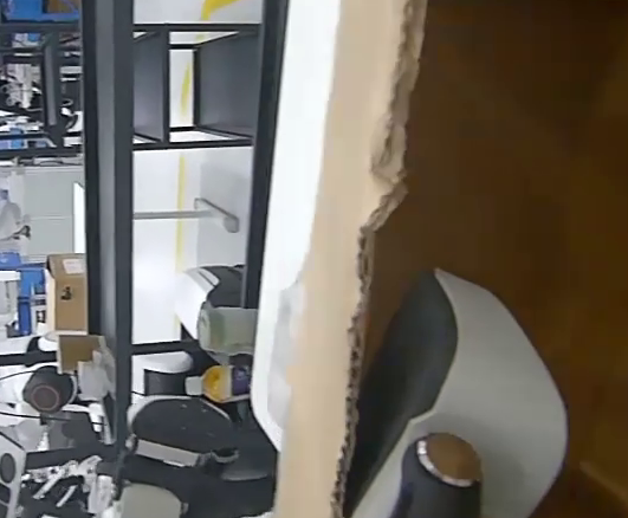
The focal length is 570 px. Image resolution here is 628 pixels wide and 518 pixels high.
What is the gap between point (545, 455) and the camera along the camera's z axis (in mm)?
86

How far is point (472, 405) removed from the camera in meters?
0.09

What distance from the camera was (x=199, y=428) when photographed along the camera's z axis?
346 millimetres

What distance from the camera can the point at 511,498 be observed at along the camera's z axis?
8.4 cm

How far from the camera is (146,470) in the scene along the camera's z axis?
342mm
